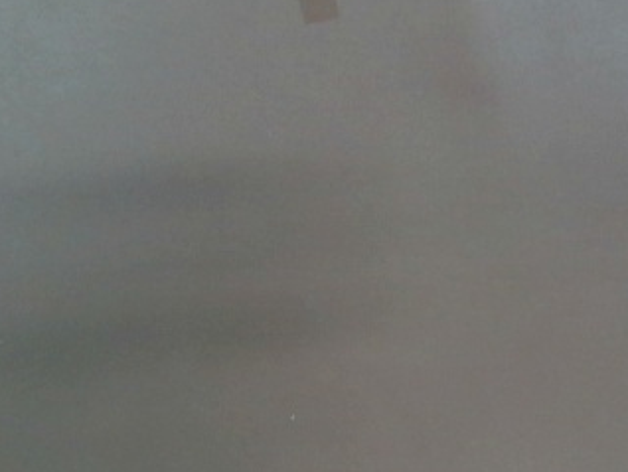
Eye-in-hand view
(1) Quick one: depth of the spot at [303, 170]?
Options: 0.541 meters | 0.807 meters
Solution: 0.541 meters
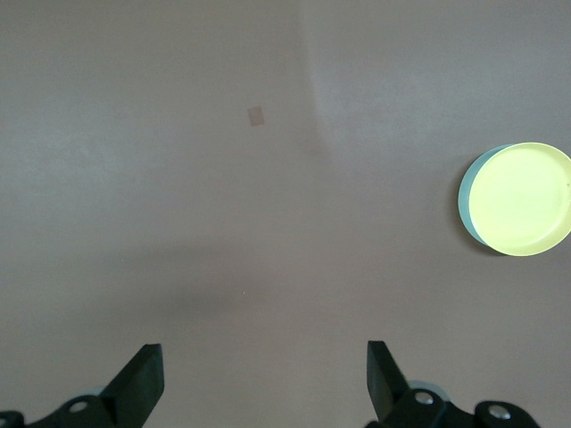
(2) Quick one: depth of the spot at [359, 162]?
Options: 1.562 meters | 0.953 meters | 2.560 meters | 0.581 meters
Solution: 0.581 meters
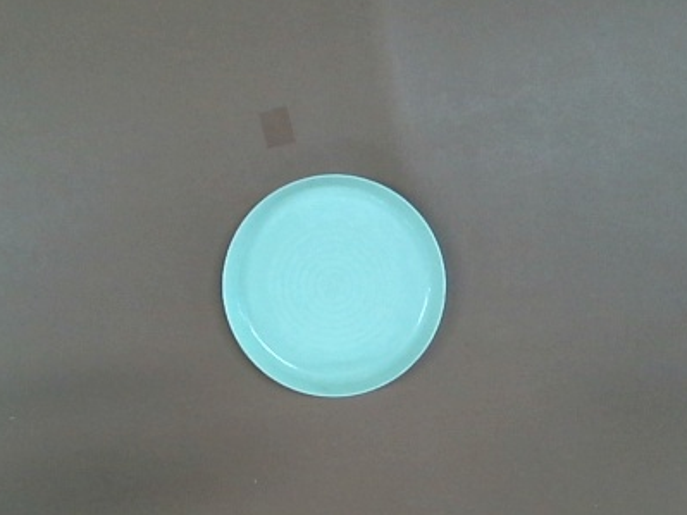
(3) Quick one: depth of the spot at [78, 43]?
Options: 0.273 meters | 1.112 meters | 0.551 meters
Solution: 0.551 meters
